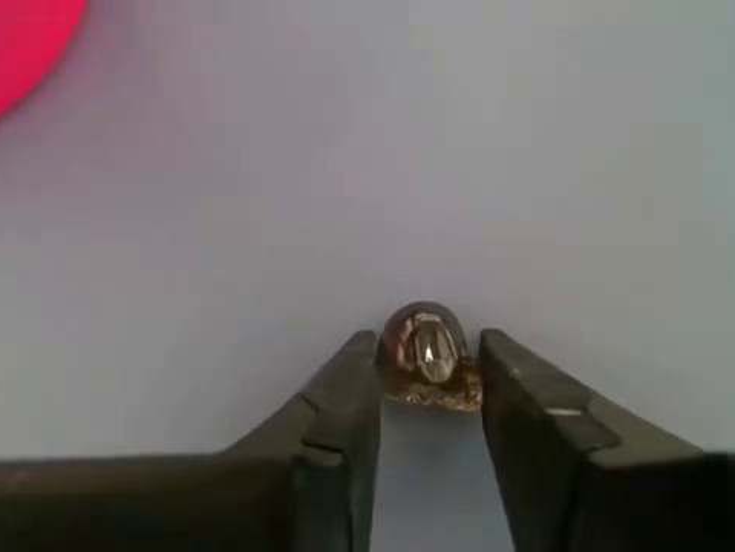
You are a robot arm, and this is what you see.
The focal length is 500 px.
When you look at this photo, can you tell me which of the two, the surface at 267,460 or the surface at 101,285, is positioned farther away from the camera that took it? Return JSON. Answer: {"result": "surface at 101,285"}
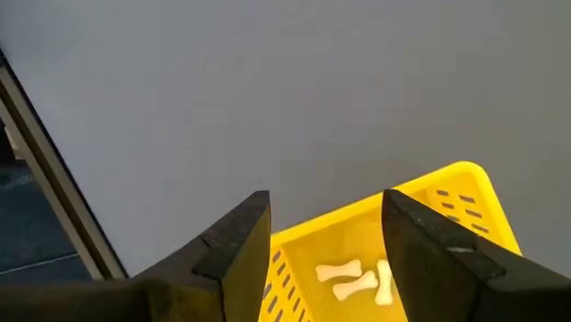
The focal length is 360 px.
When you look at this photo, can you tell me which of the two, the surface at 418,46 or the surface at 68,79, is positioned farther away from the camera that took it? Return JSON. Answer: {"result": "surface at 68,79"}
